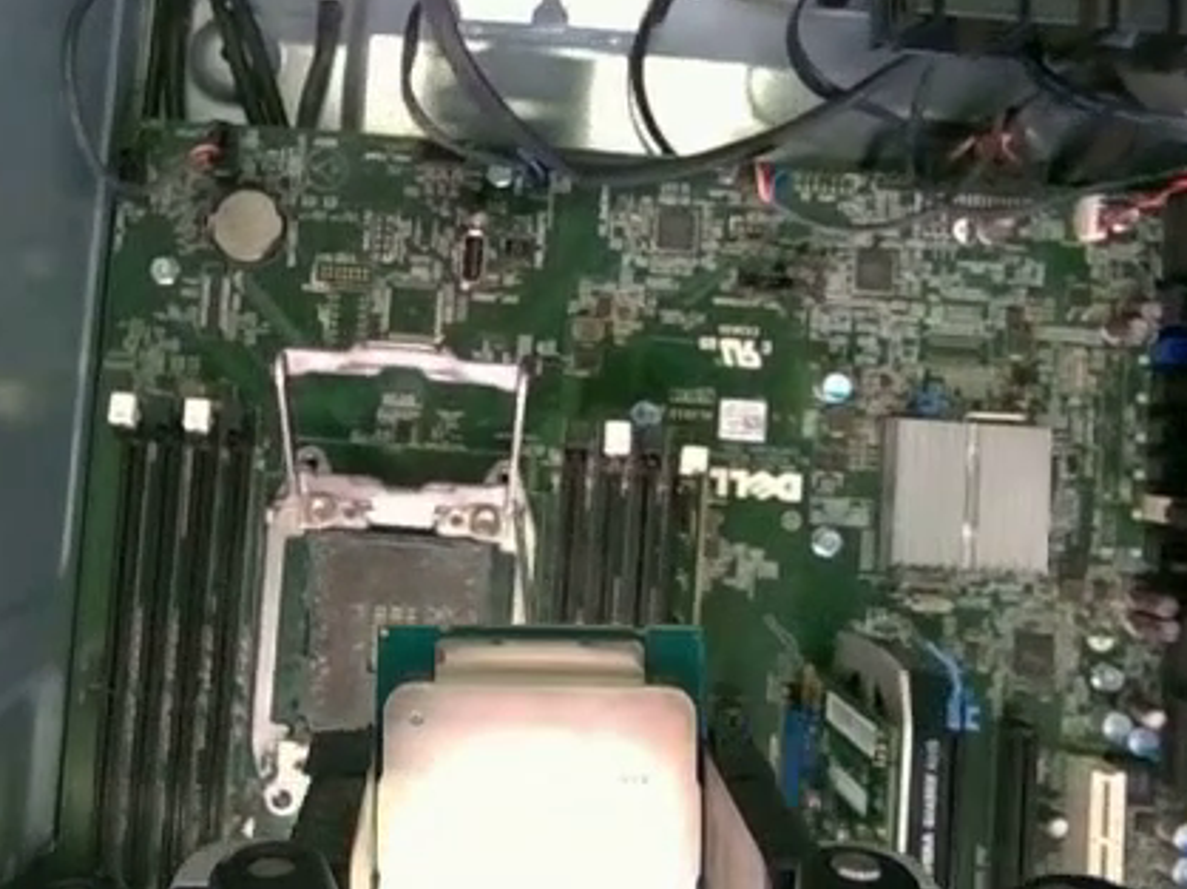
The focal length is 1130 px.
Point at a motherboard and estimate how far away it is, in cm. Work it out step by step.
Location: (816, 418)
Edge pixels: (86, 508), (1140, 528)
Span in pixels = sqrt((1140 - 86)^2 + (528 - 508)^2) = 1054 px
True span ≈ 30.1 cm
Depth = focal length * true span / span in pixels = 1130 * 30.1 / 1054 = 32.3 cm
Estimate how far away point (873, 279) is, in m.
0.325
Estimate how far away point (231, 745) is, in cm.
31.6
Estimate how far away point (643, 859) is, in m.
0.147
